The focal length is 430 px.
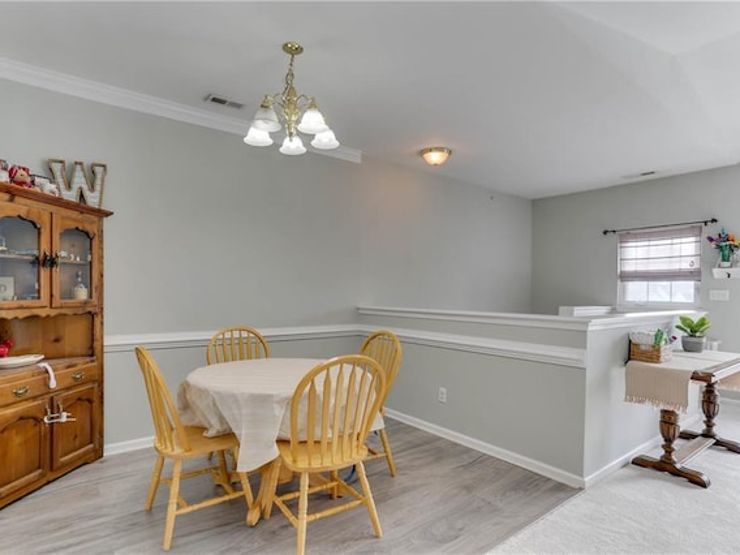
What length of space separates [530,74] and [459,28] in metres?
0.75

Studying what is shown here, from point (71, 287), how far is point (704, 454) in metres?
4.69

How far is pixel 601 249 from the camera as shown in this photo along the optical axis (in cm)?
588

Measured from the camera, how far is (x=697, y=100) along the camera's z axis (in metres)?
3.25

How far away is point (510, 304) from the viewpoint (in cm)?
633

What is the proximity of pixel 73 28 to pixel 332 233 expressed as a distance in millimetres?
2513

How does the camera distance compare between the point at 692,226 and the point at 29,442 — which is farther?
the point at 692,226

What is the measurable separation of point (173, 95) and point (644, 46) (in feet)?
10.2

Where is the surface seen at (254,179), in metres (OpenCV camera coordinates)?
(-1.01, -0.86, 3.73)

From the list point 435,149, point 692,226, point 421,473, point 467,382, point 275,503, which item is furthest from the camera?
point 692,226

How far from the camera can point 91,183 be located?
116 inches

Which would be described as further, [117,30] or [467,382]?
[467,382]

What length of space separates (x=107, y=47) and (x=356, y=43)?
1.48 m

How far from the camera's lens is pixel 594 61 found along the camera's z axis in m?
2.67

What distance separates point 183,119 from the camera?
3.33 metres

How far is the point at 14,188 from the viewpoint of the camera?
88.9 inches

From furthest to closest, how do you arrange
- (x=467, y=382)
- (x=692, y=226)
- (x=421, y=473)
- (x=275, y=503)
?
(x=692, y=226) → (x=467, y=382) → (x=421, y=473) → (x=275, y=503)

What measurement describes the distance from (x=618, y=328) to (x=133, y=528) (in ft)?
10.1

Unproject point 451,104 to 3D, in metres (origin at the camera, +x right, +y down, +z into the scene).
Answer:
(0.62, -1.31, 3.28)

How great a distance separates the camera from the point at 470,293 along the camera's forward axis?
5.71 m

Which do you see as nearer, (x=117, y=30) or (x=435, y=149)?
(x=117, y=30)

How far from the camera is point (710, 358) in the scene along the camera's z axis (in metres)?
3.13

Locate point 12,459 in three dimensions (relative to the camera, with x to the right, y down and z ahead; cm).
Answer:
(-194, 98, 226)
